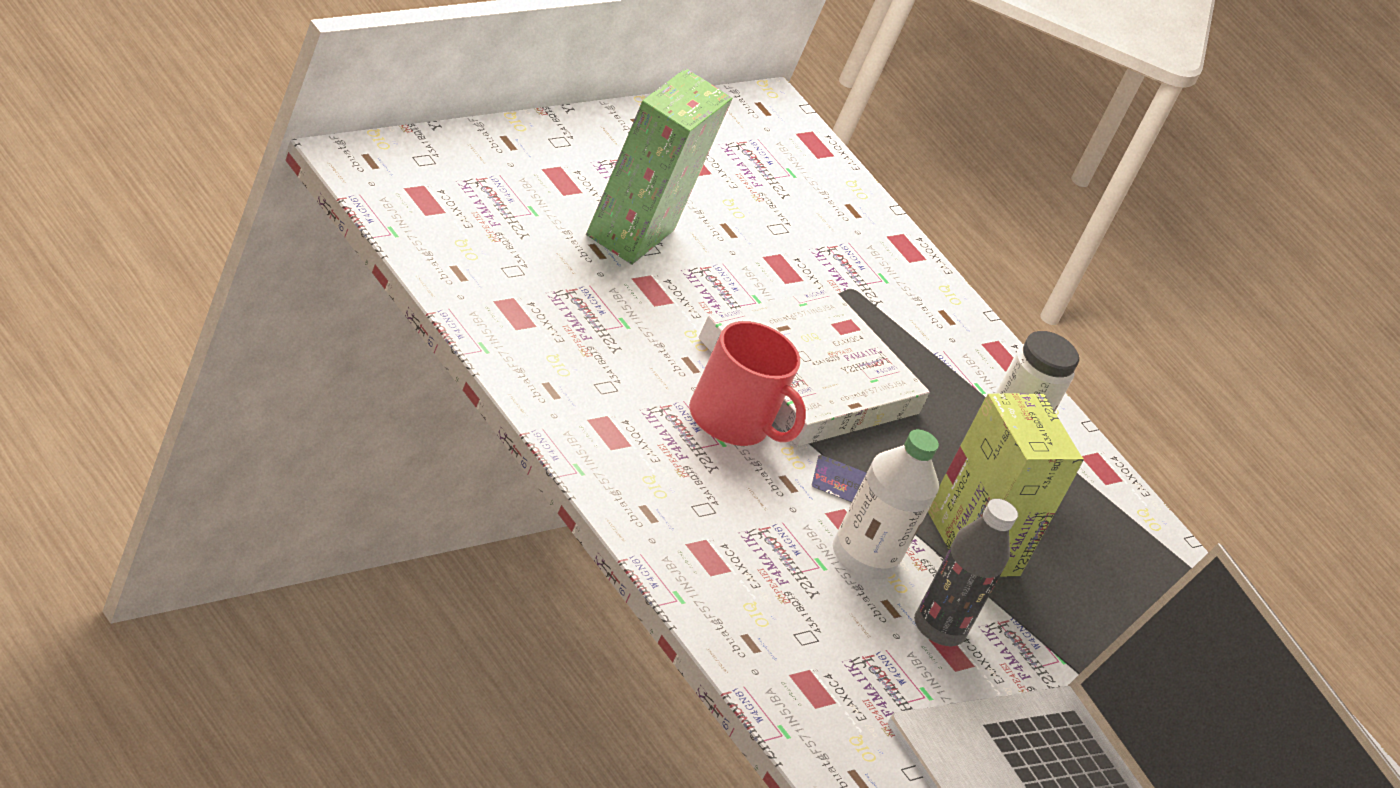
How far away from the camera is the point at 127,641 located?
170.93 inches

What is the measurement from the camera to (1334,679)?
507.2 centimetres

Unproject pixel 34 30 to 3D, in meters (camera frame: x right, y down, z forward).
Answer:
(-0.891, -0.487, 5.152)

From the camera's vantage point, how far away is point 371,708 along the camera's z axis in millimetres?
4397

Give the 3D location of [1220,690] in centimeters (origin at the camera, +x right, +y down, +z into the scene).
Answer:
(48.7, 27.7, 359.7)

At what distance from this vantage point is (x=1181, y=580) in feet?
11.989

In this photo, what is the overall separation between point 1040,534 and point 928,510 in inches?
4.90

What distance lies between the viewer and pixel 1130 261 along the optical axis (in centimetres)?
566.5

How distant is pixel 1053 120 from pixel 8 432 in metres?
1.972

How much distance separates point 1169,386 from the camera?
5.454 m

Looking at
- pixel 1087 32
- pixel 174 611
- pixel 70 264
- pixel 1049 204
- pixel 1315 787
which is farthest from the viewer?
pixel 1049 204

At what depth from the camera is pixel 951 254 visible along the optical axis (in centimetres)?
551.4

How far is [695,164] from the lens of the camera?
397.2 centimetres

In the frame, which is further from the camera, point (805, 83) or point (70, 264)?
point (805, 83)

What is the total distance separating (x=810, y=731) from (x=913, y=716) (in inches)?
4.28

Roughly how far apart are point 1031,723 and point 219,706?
1.094 metres

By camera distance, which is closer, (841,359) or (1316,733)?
(1316,733)
